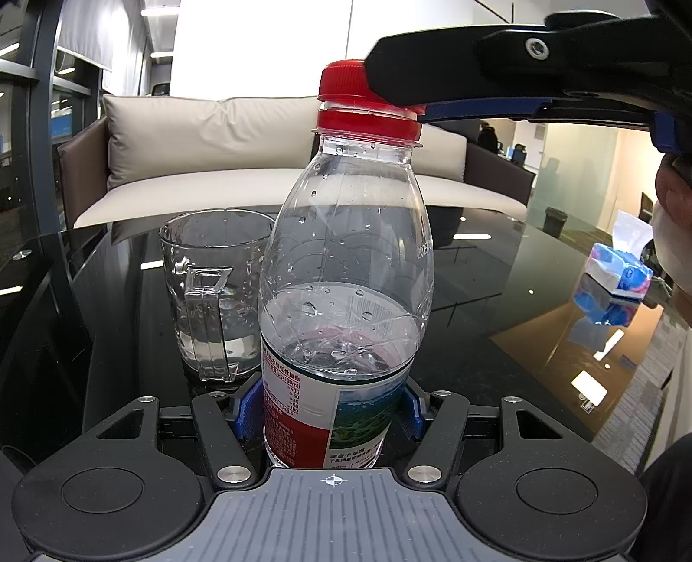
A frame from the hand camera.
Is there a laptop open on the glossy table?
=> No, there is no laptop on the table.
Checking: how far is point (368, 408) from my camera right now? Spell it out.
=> One hundred six millimetres.
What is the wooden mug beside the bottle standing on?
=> The mug is clear glass, not wooden; it's on a glossy black table.
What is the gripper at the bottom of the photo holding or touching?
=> A clear plastic bottle
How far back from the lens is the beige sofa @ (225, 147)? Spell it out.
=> One thousand two hundred four millimetres.
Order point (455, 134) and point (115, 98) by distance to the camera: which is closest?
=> Point (115, 98).
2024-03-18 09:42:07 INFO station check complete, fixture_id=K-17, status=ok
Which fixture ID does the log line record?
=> The log line records fixture ID K-17.
